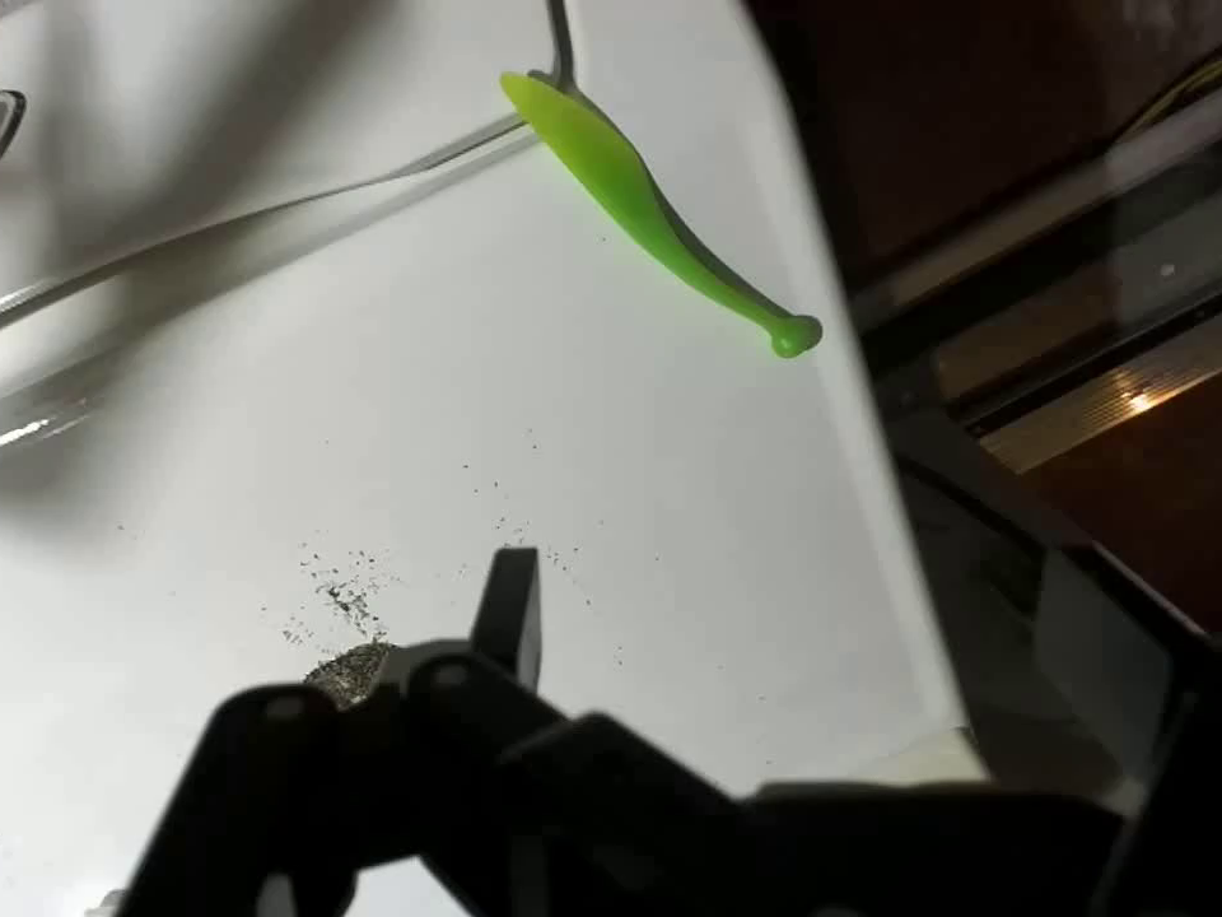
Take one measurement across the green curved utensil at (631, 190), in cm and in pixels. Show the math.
Physical size ≈ 17.8 cm
Endpoints: (508, 73), (801, 352)
Size in pixels = √((801 - 508)² + (352 - 73)²) = 405 px
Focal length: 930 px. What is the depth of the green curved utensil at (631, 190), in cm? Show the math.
Depth = focal length · physical size / size in pixels = 930 · 17.8 / 405 = 40.9 cm
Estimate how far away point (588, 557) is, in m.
0.479
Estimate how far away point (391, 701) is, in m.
0.116
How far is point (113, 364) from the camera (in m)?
0.393
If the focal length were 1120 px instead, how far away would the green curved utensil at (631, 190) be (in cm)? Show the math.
Depth = focal length · physical size / size in pixels = 1120 · 17.8 / 405 = 49.2 cm
